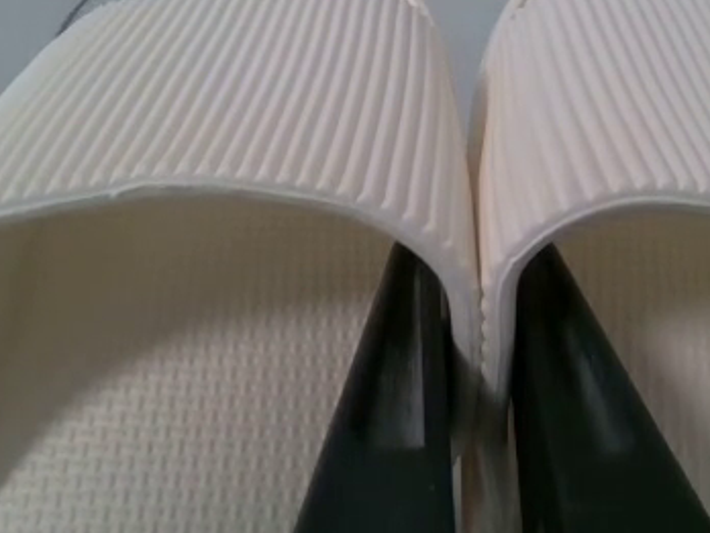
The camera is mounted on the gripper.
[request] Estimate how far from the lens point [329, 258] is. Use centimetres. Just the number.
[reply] 13.5
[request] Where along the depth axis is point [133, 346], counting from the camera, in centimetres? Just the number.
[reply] 13.3
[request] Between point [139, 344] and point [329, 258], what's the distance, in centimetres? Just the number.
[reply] 4.0
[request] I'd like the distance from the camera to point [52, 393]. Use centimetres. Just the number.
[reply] 13.3
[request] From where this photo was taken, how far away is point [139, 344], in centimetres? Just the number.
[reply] 13.3
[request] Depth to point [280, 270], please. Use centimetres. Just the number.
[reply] 13.8
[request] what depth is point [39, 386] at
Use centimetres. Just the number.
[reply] 13.5
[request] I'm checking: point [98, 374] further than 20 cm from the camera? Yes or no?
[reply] No
